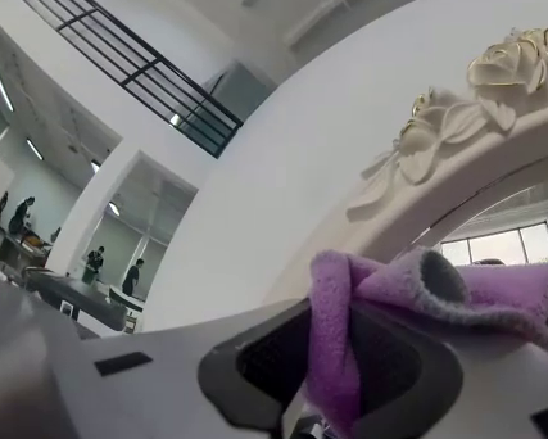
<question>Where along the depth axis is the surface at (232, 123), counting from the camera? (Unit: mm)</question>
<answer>Estimated at 2837 millimetres.</answer>
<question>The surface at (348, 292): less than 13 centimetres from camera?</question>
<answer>yes</answer>
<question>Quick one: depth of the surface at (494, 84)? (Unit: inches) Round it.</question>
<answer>The camera is 2 inches from the surface at (494, 84).</answer>
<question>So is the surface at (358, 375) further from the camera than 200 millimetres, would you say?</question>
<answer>no</answer>
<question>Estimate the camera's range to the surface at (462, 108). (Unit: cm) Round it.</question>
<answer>I'd estimate 7 centimetres.</answer>
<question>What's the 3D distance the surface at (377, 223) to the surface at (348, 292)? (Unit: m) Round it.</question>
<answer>0.04 metres or so.</answer>
